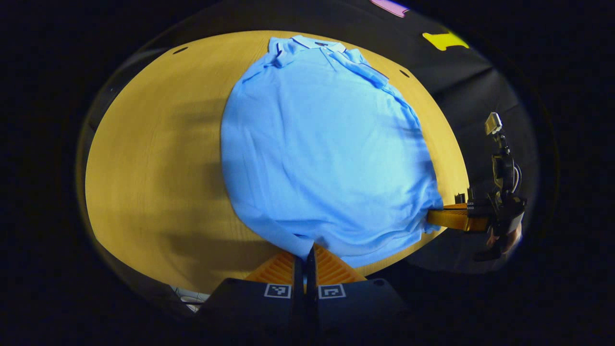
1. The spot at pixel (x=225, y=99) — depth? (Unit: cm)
15 centimetres
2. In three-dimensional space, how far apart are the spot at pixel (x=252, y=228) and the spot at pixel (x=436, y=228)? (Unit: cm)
27 centimetres
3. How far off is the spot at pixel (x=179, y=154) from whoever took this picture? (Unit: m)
0.12 metres
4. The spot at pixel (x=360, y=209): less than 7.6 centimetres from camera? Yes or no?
no
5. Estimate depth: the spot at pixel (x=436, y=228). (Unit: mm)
179 millimetres
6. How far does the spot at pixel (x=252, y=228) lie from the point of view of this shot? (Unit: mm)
127 millimetres
